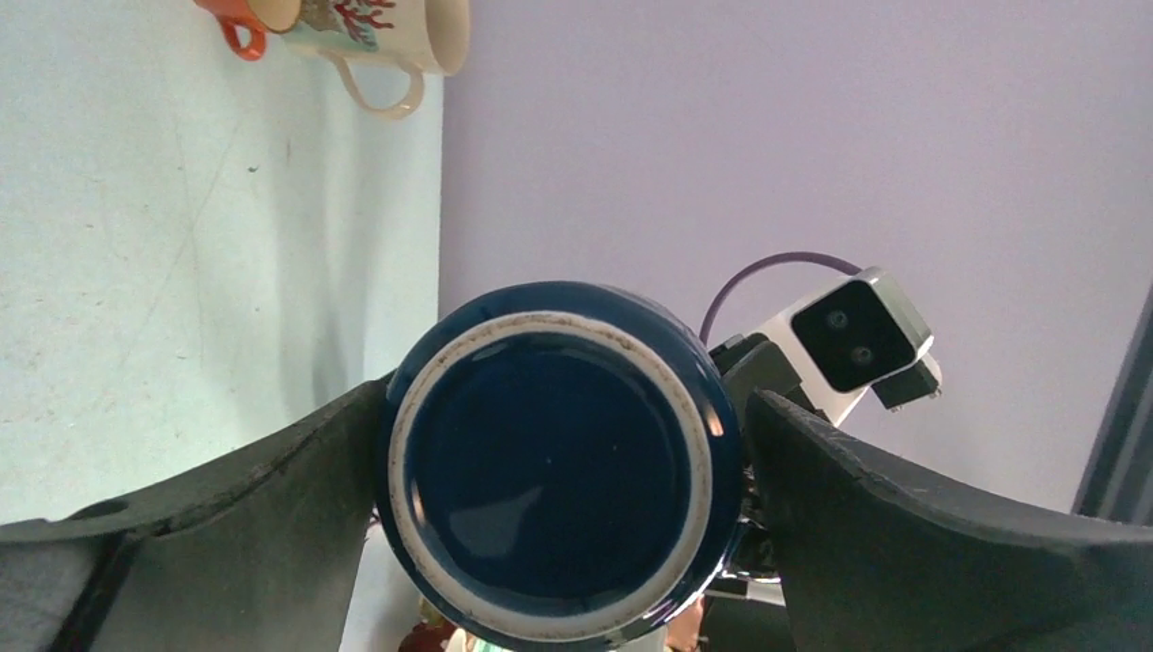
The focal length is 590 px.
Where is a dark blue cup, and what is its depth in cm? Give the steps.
Pixel: (558, 451)
Edges: (378, 465), (740, 465)
Size in pixels = 740 - 378 = 362 px
True size: about 7.4 cm
Distance from the camera = focal length * true size / size in pixels = 590 * 7.4 / 362 = 12.1 cm
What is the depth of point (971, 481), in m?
0.817
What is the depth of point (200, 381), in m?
0.452
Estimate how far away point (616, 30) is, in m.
0.769
